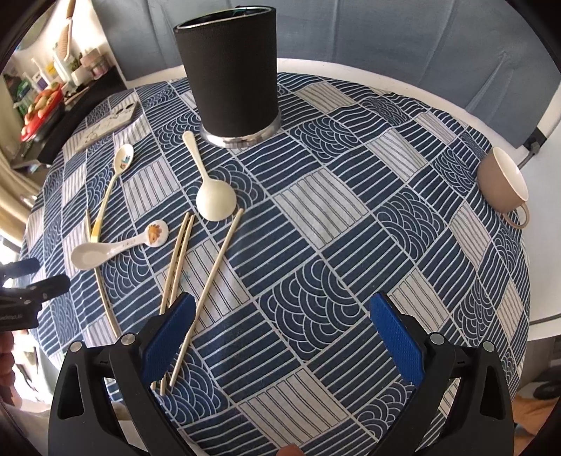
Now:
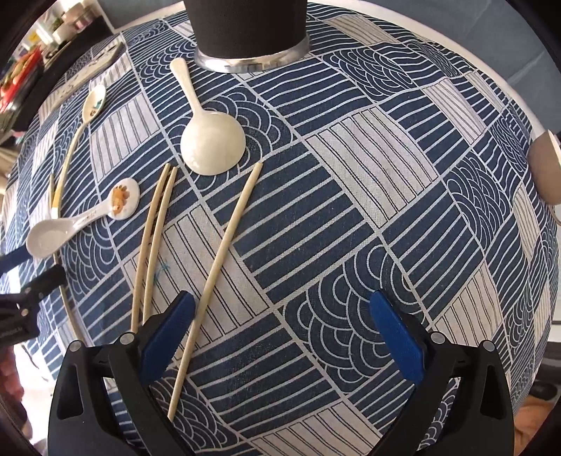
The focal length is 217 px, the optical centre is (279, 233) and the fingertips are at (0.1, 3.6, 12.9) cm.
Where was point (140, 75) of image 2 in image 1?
[159, 141]
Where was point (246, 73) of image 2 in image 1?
[236, 149]
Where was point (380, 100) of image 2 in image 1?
[328, 161]
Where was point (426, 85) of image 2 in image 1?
[371, 139]
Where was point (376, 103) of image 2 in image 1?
[324, 165]
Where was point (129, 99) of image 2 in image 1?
[153, 160]
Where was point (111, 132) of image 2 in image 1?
[141, 184]
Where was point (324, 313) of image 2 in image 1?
[284, 302]
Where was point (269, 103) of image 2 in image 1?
[251, 172]
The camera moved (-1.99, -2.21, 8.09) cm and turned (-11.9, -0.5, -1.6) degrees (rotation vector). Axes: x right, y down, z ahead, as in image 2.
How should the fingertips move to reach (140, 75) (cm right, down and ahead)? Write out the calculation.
Match in image 1: (159, 141)
Lens distortion: too large to triangulate
Estimated depth: about 15.2 cm
Right of the camera: about -15.3 cm
Down from the camera: about -17.3 cm
Offset = (right, down, depth) - fingertips = (-15.3, -17.3, 15.2) - (0.1, 3.6, 12.9) = (-15.4, -20.9, 2.3) cm
Between the fingers? no
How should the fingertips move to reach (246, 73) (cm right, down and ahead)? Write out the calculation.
Match in image 1: (236, 149)
Lens distortion: too large to triangulate
Estimated depth: about 14.3 cm
Right of the camera: about -2.7 cm
Down from the camera: about -13.3 cm
Offset = (right, down, depth) - fingertips = (-2.7, -13.3, 14.3) - (0.1, 3.6, 12.9) = (-2.8, -16.9, 1.4) cm
Between the fingers? no
